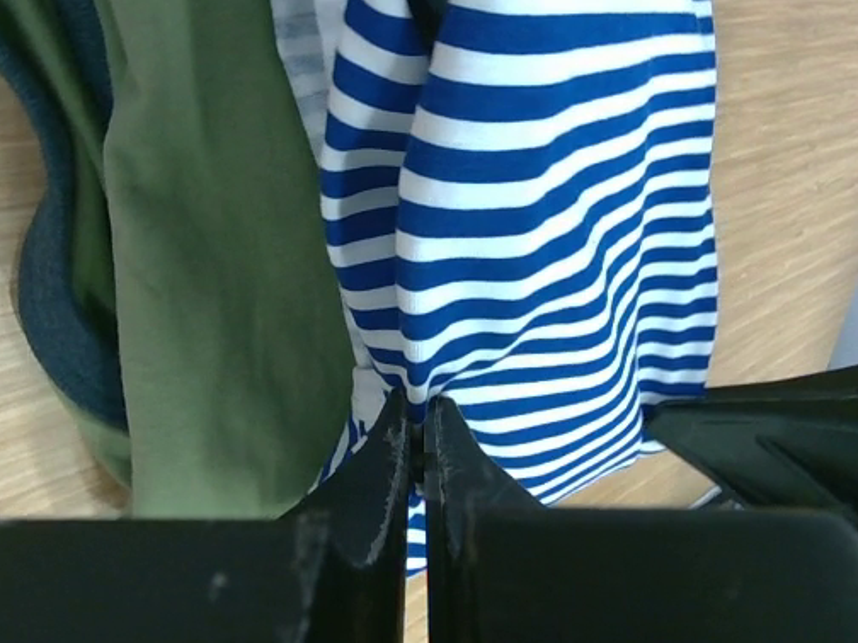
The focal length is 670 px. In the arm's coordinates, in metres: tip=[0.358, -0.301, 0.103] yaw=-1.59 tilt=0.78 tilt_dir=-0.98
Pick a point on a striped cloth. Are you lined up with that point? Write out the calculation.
Striped cloth: pixel (516, 203)
Spot straight below the gripper: (367, 360)
Error right in the picture ≈ 0.023 m
Error up in the picture ≈ 0.041 m
Picture right, in the arm's axes = (cos(yaw), sin(yaw)) = (cos(-1.59), sin(-1.59)) = (-0.019, -1.000)
Picture up, in the arm's axes = (-sin(yaw), cos(yaw)) = (1.000, -0.019)
Move = error right × picture right + error up × picture up = 0.023 × (-0.019, -1.000) + 0.041 × (1.000, -0.019) = (0.041, -0.024) m
Goal = tip + move = (0.358, -0.301) + (0.041, -0.024) = (0.399, -0.325) m
Length of the move = √(0.041² + (-0.024)²) = 0.048 m
Lined up (within 0.02 m)? 0.048 ≥ 0.02, so no
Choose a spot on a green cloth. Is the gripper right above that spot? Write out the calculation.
Green cloth: pixel (237, 356)
Spot straight below the gripper: (367, 360)
Error right in the picture ≈ -0.014 m
Error up in the picture ≈ -0.016 m
Picture right, in the arm's axes = (cos(yaw), sin(yaw)) = (cos(-1.59), sin(-1.59)) = (-0.019, -1.000)
Picture up, in the arm's axes = (-sin(yaw), cos(yaw)) = (1.000, -0.019)
Move = error right × picture right + error up × picture up = -0.014 × (-0.019, -1.000) + (-0.016) × (1.000, -0.019) = (-0.016, 0.014) m
Goal = tip + move = (0.358, -0.301) + (-0.016, 0.014) = (0.342, -0.287) m
Length of the move = √((-0.016)² + 0.014²) = 0.021 m
Lined up (within 0.02 m)? 0.021 ≥ 0.02, so no
